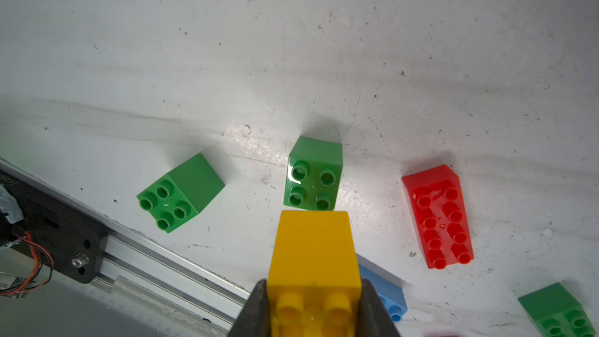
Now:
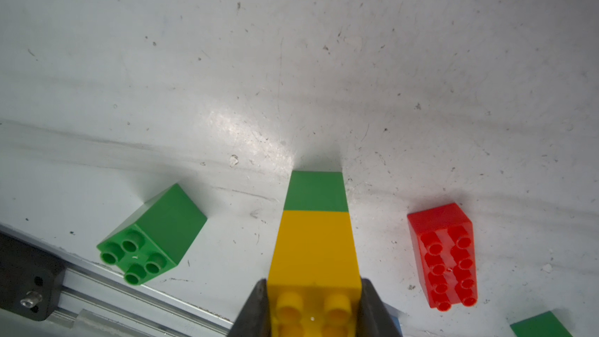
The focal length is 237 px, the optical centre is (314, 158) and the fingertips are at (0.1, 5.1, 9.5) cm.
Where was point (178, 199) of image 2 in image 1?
[201, 166]
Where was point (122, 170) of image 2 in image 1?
[158, 142]
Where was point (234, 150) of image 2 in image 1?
[247, 120]
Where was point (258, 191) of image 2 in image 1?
[268, 158]
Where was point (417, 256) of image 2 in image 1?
[414, 220]
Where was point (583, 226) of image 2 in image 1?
[577, 187]
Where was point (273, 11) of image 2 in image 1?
[276, 0]
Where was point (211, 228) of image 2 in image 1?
[228, 194]
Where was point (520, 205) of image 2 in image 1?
[509, 166]
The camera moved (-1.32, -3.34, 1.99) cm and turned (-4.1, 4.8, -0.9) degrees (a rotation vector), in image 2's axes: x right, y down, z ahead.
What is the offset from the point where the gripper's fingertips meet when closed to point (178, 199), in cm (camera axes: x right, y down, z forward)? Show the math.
In image 1: (201, 166)
Lens distortion: small
With the camera's turn undone = (201, 166) rotated by (4.1, -4.8, 0.9) degrees = (176, 147)
Disparity in y = 147 − 199 = -52 px
Pixels from centre = 147 − 158 = -11 px
Depth = (focal length × move down − pixels from centre × move ahead) ÷ disparity = (237 × (-3.34) − (-11) × 1.99) ÷ (-52) = (-791.58 − (-21.89)) ÷ (-52) = -769.69 ÷ (-52) = 14.8 cm
Right of the camera ≈ -8.5 cm
Down from the camera ≈ 2.4 cm
From the fingertips = (right, down, depth) − fingertips = (-8.5, 2.4, 14.8) − (0.1, 5.1, 9.5) = (-8.6, -2.7, 5.3) cm
Between the fingers? no
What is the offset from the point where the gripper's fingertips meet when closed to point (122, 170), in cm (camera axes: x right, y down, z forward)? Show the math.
In image 1: (158, 142)
Lens distortion: small
With the camera's turn undone = (158, 142) rotated by (4.1, -4.8, 0.9) degrees = (127, 121)
Disparity in y = 121 − 170 = -49 px
Pixels from centre = 121 − 158 = -37 px
Depth = (focal length × move down − pixels from centre × move ahead) ÷ disparity = (237 × (-3.34) − (-37) × 1.99) ÷ (-49) = (-791.58 − (-73.63)) ÷ (-49) = -717.95 ÷ (-49) = 14.7 cm
Right of the camera = (x − centre x) × depth ÷ focal length = (122 − 314) × 14.7 ÷ 237 = -11.9 cm
Down from the camera = (y − centre y) × depth ÷ focal length = (170 − 158) × 14.7 ÷ 237 = 0.7 cm
From the fingertips = (right, down, depth) − fingertips = (-11.9, 0.7, 14.7) − (0.1, 5.1, 9.5) = (-12.0, -4.4, 5.2) cm
Between the fingers? no
